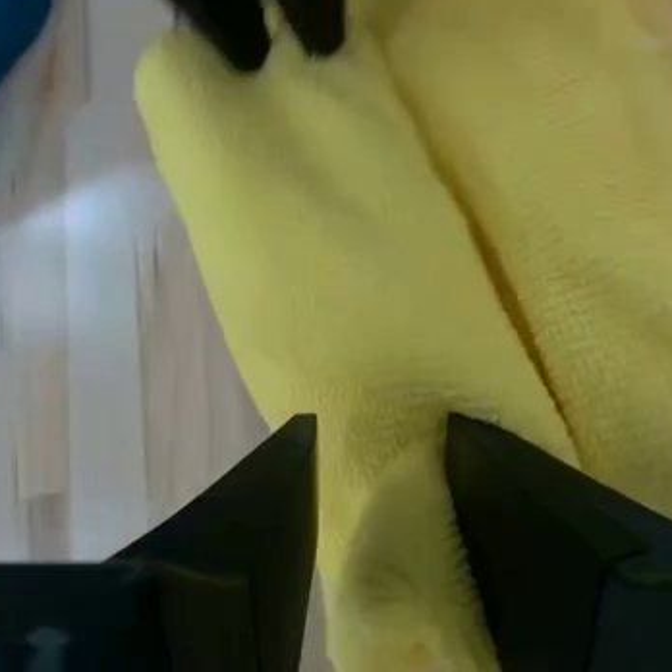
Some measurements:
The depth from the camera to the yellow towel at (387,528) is 4 inches.
